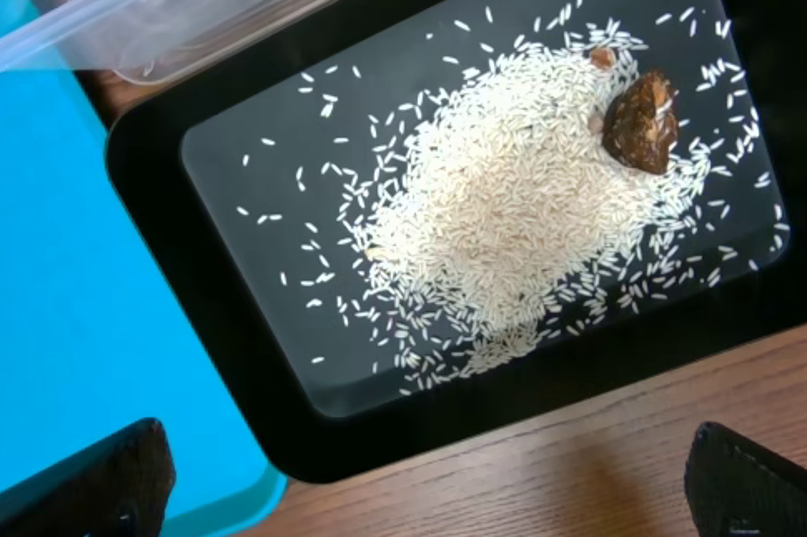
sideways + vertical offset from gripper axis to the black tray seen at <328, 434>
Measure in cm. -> 5.2 cm to the left, 13.1 cm down
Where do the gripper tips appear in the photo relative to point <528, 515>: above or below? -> above
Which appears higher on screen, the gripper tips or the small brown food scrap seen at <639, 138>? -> the small brown food scrap seen at <639, 138>
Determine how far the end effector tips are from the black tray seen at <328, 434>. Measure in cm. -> about 20.1 cm
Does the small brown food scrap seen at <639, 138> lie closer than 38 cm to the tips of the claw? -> yes
